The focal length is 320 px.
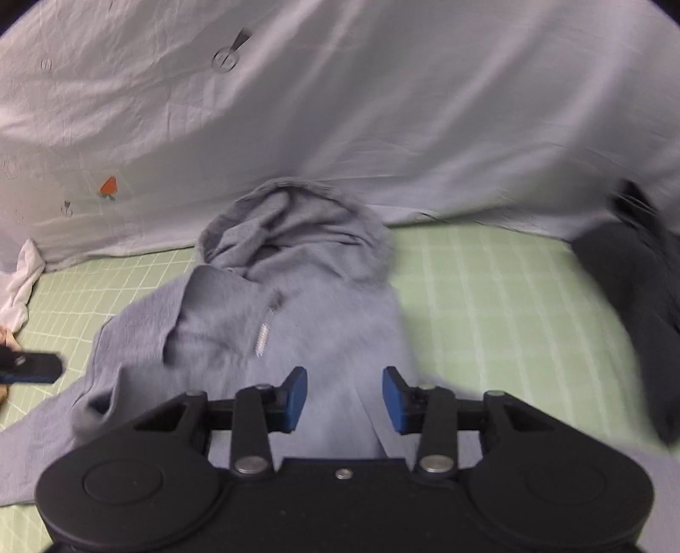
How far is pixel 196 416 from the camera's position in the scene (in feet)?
0.243

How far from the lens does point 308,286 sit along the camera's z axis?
0.322 metres

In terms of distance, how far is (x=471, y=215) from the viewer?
1.239 ft

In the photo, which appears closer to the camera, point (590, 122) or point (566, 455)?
point (566, 455)

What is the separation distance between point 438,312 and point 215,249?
0.255 meters

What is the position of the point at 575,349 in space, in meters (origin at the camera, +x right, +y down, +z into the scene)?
(0.219, 0.051, 0.244)

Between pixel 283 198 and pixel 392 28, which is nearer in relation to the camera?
pixel 392 28

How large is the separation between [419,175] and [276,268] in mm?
198

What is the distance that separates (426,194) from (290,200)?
0.171 meters

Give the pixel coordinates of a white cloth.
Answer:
(21,281)

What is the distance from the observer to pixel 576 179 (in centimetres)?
29.9

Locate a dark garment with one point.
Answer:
(637, 306)

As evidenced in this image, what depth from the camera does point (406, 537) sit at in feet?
0.125

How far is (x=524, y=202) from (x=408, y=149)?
0.544ft

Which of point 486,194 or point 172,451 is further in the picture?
point 486,194

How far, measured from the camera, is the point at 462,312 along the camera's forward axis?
29.1 cm

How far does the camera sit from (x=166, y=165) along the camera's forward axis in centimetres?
34.5

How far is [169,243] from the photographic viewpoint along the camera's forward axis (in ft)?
1.393

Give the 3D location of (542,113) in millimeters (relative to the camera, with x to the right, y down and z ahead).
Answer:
(206, -193, 246)
